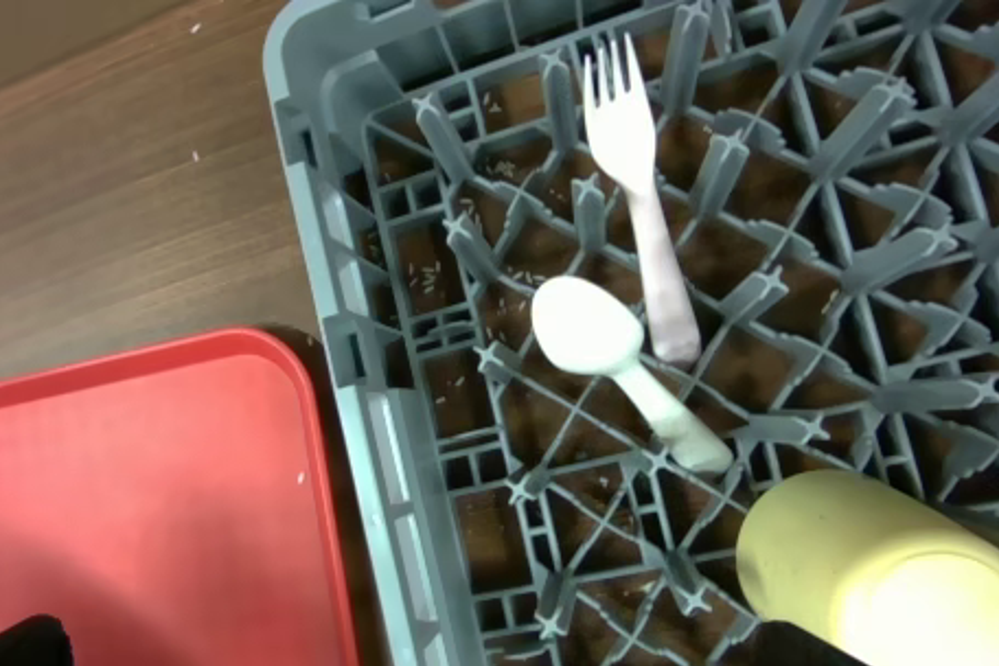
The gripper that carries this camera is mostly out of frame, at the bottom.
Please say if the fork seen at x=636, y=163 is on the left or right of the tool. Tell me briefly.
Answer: Right.
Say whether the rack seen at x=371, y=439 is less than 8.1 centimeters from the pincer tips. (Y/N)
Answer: N
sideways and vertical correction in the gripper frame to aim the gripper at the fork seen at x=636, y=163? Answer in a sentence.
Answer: Aligning the claw with the fork seen at x=636, y=163 in the end effector's frame takes 8.7 centimeters to the right and 3.8 centimeters up.
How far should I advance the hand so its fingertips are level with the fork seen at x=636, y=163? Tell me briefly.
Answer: Something like 21.6 centimeters.
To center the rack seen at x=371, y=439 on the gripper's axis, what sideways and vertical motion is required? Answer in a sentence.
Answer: Move 1.6 centimeters to the left and 6.4 centimeters down.
